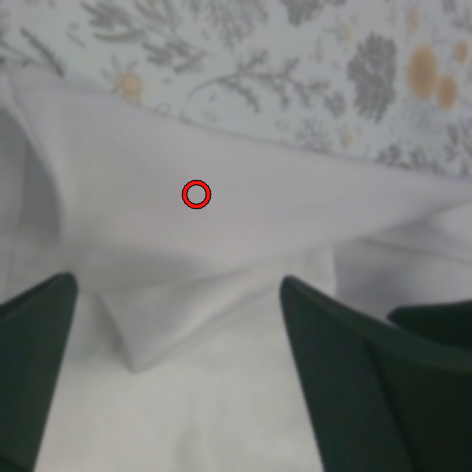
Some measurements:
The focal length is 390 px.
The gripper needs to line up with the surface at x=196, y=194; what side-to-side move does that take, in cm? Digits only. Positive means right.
+1.1
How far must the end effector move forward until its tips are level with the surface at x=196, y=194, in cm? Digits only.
7.2
